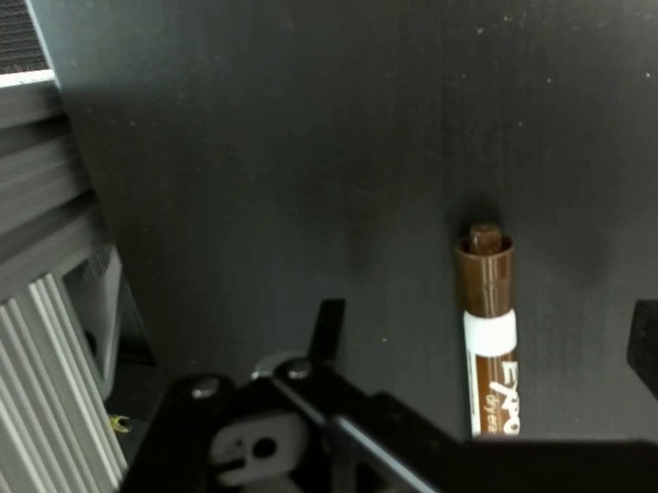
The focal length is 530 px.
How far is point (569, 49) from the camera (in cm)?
15.0
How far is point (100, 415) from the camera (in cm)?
15.4
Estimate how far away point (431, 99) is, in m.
0.16
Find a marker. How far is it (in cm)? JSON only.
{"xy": [484, 251], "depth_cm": 16.9}
